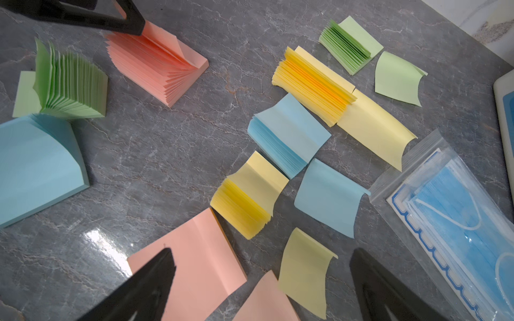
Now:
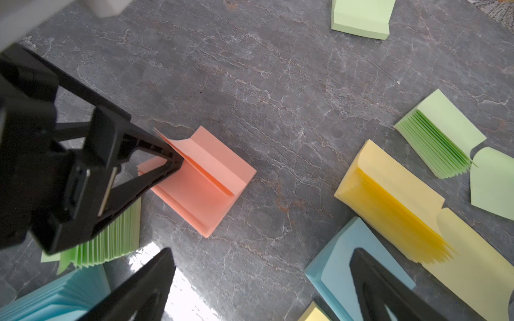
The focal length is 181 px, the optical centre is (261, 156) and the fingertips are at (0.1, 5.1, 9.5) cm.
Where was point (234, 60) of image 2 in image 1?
out of view
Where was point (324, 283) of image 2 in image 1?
[257, 118]
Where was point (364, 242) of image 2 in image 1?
[293, 110]
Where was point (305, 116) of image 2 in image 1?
[249, 30]
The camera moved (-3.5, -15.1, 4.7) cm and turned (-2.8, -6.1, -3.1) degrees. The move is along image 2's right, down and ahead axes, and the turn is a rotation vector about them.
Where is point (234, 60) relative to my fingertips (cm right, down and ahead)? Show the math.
Same point in image 1: out of view, so can't triangulate
Depth by eye ≈ 24.1 cm
Right of the camera ≈ -3.6 cm
Down from the camera ≈ -11.9 cm
From the fingertips = (right, down, depth) - fingertips = (-3.6, -11.9, 24.1) - (0.1, 5.1, 9.5) = (-3.7, -17.0, 14.6) cm
Between the fingers? no
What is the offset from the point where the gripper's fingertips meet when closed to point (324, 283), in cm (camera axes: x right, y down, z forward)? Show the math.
Same point in image 1: (257, 118)
Lens distortion: small
Without the rotation = (257, 118) rotated by (2.8, 6.1, 3.1) degrees = (279, 109)
Disparity in y = 109 - 283 = -174 px
Pixels from centre = 109 - 156 = -47 px
Depth = (focal length × move down - pixels from centre × move ahead) / disparity = (181 × (-15.1) - (-47) × 4.7) / (-174) = (-2733.1 - (-220.9)) / (-174) = -2512.2 / (-174) = 14.4 cm
Right of the camera ≈ 5.0 cm
Down from the camera ≈ 9.4 cm
From the fingertips = (right, down, depth) - fingertips = (5.0, 9.4, 14.4) - (0.1, 5.1, 9.5) = (4.9, 4.3, 4.9) cm
Between the fingers? no
